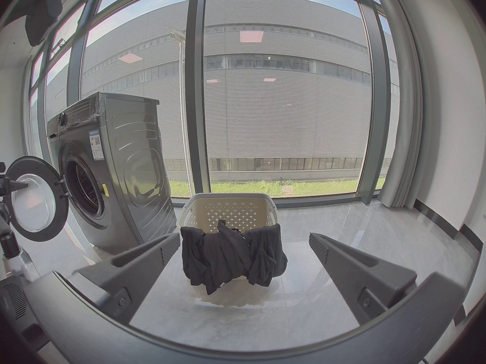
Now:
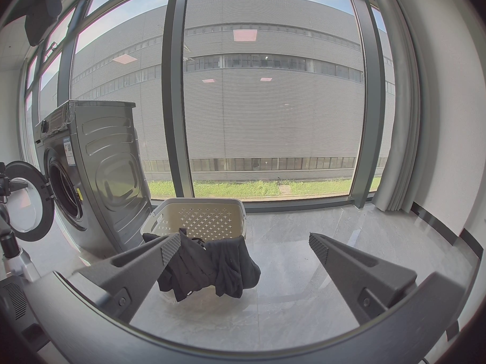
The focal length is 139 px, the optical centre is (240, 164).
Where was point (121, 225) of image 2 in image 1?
[144, 222]
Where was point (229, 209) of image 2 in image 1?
[255, 203]
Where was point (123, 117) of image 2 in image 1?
[148, 113]
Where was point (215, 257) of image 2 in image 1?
[254, 245]
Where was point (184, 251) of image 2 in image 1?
[225, 241]
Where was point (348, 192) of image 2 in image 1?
[355, 190]
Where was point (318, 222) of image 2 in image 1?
[330, 217]
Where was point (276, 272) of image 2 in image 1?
[296, 262]
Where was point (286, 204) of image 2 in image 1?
[299, 200]
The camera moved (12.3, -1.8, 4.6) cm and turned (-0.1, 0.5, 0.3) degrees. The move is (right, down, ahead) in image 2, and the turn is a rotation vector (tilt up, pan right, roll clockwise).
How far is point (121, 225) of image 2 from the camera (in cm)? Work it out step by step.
Same point in image 1: (144, 222)
Lens distortion: too large to triangulate
Estimated depth: about 51.9 cm
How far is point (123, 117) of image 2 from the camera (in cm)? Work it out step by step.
Same point in image 1: (148, 113)
Lens distortion: too large to triangulate
Estimated depth: about 56.1 cm
